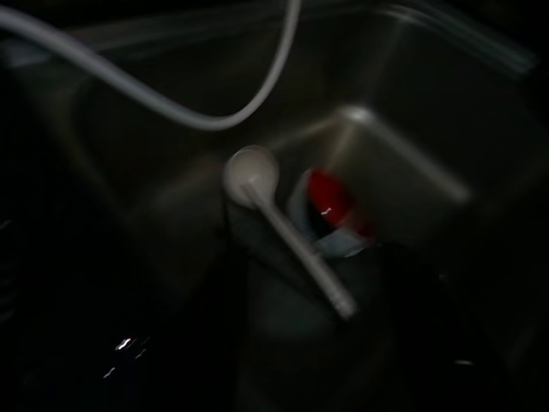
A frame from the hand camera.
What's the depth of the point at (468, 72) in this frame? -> 18.3 in
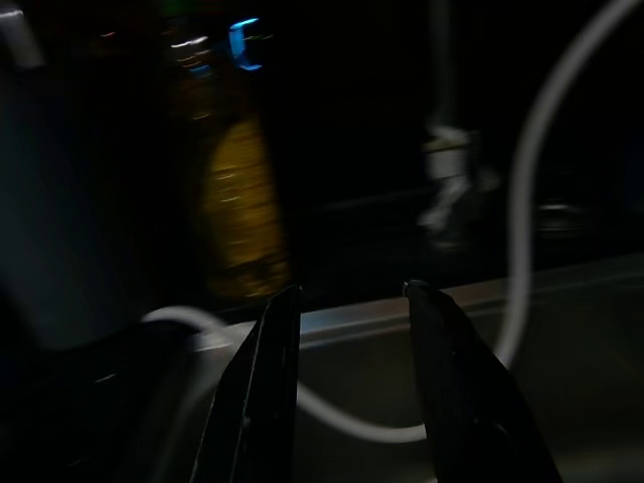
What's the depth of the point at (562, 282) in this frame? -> 13.6 in
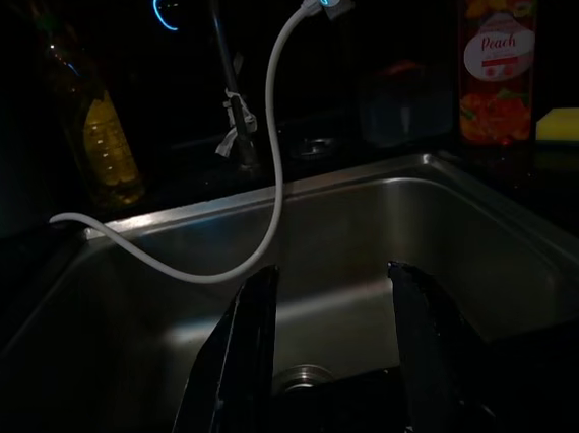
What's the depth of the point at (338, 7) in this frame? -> 17.7 in
